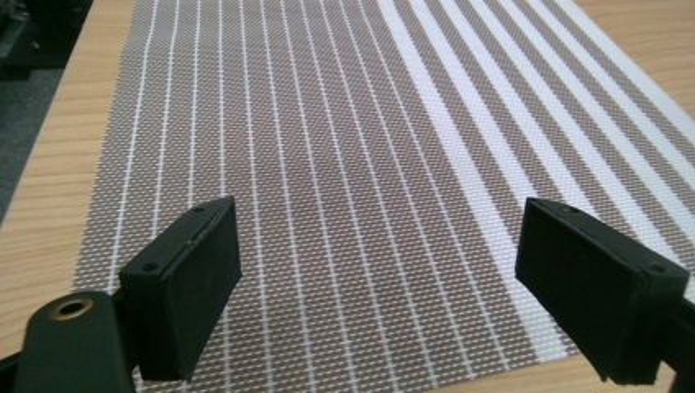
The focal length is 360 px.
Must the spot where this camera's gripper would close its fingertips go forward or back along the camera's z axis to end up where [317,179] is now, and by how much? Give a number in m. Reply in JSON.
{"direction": "forward", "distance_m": 0.040}

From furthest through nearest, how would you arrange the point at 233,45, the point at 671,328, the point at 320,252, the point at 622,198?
the point at 233,45, the point at 622,198, the point at 320,252, the point at 671,328

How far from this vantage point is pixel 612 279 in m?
0.066

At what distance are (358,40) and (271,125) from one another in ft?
0.277

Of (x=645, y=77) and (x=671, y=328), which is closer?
(x=671, y=328)

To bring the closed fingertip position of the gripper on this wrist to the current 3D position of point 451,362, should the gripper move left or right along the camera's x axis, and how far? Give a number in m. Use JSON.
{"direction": "right", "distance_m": 0.025}

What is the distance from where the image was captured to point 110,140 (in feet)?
0.510

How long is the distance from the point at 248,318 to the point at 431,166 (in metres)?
0.100

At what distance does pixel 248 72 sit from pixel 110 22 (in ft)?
0.297

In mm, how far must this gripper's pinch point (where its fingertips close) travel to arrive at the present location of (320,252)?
32

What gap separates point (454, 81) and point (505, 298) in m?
0.122

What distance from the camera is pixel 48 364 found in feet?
0.160

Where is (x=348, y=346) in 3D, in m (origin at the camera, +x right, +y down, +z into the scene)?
(0.000, 0.049, 0.117)

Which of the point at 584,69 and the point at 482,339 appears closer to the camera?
the point at 482,339

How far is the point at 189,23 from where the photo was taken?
8.13 inches

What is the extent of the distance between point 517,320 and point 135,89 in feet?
0.647

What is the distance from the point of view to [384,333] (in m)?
0.120

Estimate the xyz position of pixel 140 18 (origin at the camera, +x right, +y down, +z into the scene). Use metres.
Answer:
(-0.120, -0.103, 0.205)

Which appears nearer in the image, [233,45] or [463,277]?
[463,277]

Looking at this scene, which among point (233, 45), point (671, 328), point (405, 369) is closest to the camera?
point (671, 328)

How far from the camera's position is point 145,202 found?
5.53 inches

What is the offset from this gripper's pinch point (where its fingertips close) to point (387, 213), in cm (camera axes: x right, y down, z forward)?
(0.7, -0.1, 3.3)

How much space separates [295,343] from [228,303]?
27 millimetres

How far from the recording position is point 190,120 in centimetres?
16.6

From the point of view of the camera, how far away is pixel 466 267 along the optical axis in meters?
0.136

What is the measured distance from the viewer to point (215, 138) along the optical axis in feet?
0.528

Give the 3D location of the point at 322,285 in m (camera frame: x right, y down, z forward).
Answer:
(-0.009, 0.032, 0.127)
